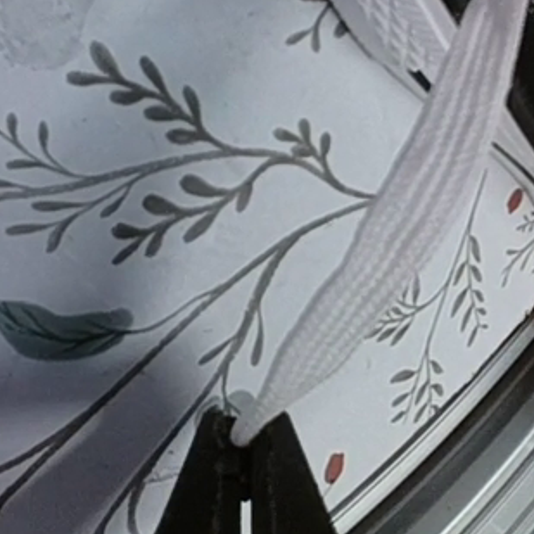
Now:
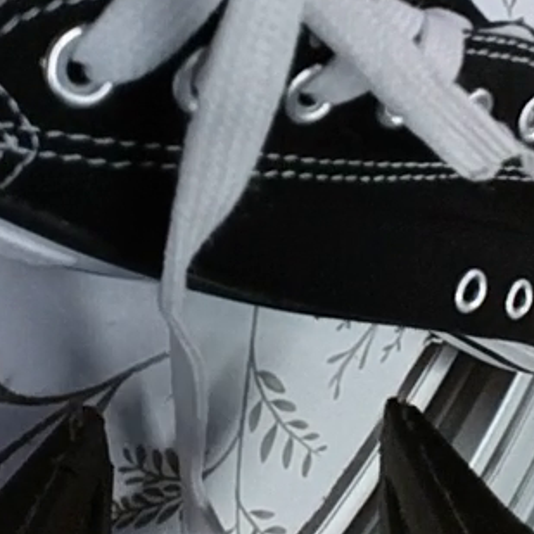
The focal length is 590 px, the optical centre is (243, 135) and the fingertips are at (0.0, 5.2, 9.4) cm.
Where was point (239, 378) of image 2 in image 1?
[459, 237]
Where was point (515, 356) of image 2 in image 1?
out of view
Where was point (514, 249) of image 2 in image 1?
out of view
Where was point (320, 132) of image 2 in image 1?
out of view
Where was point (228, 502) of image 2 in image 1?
[422, 343]
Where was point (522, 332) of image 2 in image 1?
out of view
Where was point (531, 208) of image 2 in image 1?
out of view
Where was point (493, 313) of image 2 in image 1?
out of view
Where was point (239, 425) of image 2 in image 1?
[448, 276]
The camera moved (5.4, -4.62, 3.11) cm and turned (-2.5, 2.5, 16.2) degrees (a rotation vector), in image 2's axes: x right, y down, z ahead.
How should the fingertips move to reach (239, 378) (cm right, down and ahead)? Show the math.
Same point in image 1: (459, 237)
Lens distortion: large, but it mostly cancels out here
Corrected for the turn = (459, 237) rotated by (2.5, -2.5, -16.2) degrees = (445, 150)
Shift in y = 150 - 378 = -228 px
Pixels from centre = 150 - 135 = 15 px
Depth = (focal length · move down - pixels from centre · move ahead) / shift = (590 · (-4.62) - 15 · 3.11) / (-228) = (-2725.8 - 46.65) / (-228) = -2772.45 / (-228) = 12.2 cm
Right of the camera ≈ -0.1 cm
Down from the camera ≈ 5.3 cm
From the fingertips = (right, down, depth) - fingertips = (-0.1, 5.3, 12.2) - (0.0, 5.2, 9.4) = (-0.1, 0.1, 2.8) cm
Would the fingertips close on that exact spot? no
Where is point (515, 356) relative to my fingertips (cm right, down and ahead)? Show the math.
Same point in image 1: out of view, so can't triangulate
Estimated depth ≈ 13.5 cm
Right of the camera ≈ 7.1 cm
Down from the camera ≈ 5.8 cm
From the fingertips = (right, down, depth) - fingertips = (7.1, 5.8, 13.5) - (0.0, 5.2, 9.4) = (7.1, 0.6, 4.1) cm
Would the fingertips close on that exact spot? no
